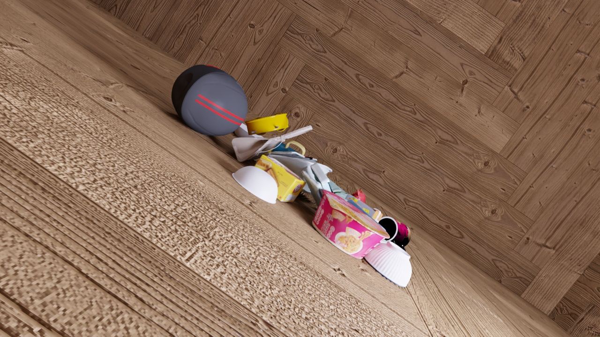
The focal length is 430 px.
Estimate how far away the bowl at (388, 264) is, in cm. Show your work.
Opposite edges: (371, 250), (409, 281)
Physical size ≈ 11.2 cm
Apparent size = √((409 − 371)² + (281 − 250)²) = 49 px
Depth = focal length × physical size ÷ apparent size = 430 × 11.2 ÷ 49 = 98.3 cm
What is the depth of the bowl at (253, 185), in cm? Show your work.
Opposite edges: (232, 173), (276, 202)
Physical size ≈ 11.0 cm
Apparent size = √((276 − 232)² + (202 − 173)²) = 53 px
Depth = focal length × physical size ÷ apparent size = 430 × 11.0 ÷ 53 = 89.2 cm
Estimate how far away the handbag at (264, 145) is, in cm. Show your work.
Opposite edges: (231, 142), (312, 129)
Physical size ≈ 21.9 cm
Apparent size = √((312 − 231)² + (142 − 129)²) = 82 px
Depth = focal length × physical size ÷ apparent size = 430 × 21.9 ÷ 82 = 114.8 cm
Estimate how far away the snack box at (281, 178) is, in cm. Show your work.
Opposite edges: (256, 161), (299, 194)
Physical size ≈ 12.6 cm
Apparent size = √((299 − 256)² + (194 − 161)²) = 54 px
Depth = focal length × physical size ÷ apparent size = 430 × 12.6 ÷ 54 = 100.3 cm
